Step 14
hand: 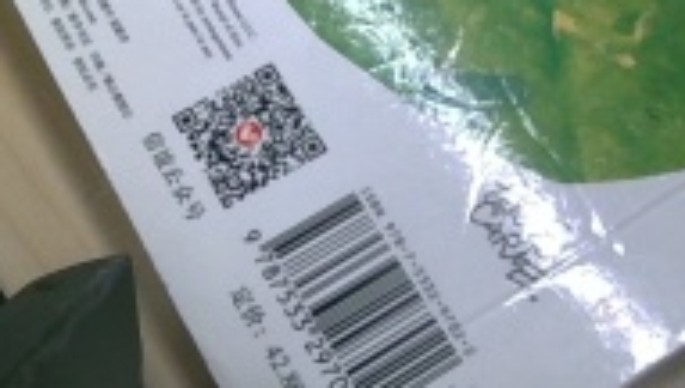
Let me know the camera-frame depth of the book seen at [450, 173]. 114mm
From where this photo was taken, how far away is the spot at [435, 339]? 106mm
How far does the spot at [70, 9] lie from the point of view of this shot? 134mm
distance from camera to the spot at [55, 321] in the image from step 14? 78mm
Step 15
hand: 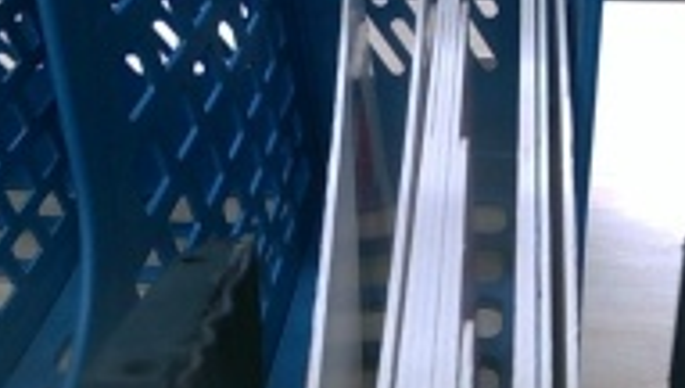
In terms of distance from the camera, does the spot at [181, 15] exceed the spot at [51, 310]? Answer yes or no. No
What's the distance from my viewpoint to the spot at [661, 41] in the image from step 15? 371mm
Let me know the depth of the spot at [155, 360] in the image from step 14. 105mm
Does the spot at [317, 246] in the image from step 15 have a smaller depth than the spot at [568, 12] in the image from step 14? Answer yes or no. No
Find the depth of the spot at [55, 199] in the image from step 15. 278mm
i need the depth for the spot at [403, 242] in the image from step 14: 112mm
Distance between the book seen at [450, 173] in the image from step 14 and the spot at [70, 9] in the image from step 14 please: 69mm
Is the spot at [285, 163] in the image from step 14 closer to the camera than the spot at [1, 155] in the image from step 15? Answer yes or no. Yes
